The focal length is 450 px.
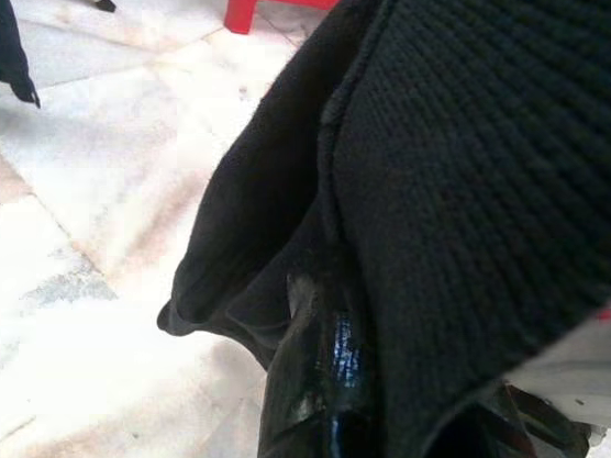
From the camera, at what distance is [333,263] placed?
72 mm

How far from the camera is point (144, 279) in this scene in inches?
27.24

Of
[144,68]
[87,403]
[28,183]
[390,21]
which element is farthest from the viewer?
[144,68]

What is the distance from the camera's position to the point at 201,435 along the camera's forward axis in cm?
60.8

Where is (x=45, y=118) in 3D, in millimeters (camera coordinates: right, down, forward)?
(-454, -194, 793)

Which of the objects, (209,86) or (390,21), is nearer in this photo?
(390,21)

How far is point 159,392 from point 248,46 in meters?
0.706

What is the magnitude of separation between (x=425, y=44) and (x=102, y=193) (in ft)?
2.521

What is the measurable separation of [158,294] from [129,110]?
0.366 meters

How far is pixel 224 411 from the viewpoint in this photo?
0.628 metres

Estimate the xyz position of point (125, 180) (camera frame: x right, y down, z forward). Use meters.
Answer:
(-0.303, -0.082, 0.765)

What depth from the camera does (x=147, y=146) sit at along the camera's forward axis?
31.64 inches

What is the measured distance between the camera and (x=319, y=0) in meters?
0.907

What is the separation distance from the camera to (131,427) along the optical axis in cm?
59.5

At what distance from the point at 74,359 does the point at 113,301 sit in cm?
9.1

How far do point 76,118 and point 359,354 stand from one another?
87.8 centimetres

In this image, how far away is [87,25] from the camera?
90.4 centimetres

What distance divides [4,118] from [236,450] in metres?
0.667

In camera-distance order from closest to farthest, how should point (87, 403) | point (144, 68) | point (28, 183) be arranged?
1. point (87, 403)
2. point (28, 183)
3. point (144, 68)

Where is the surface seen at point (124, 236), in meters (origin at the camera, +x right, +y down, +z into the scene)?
(-0.285, 0.012, 0.718)

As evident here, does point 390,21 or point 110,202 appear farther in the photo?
point 110,202

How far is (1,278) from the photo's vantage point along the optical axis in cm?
65.4

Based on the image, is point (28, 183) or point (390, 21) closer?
point (390, 21)
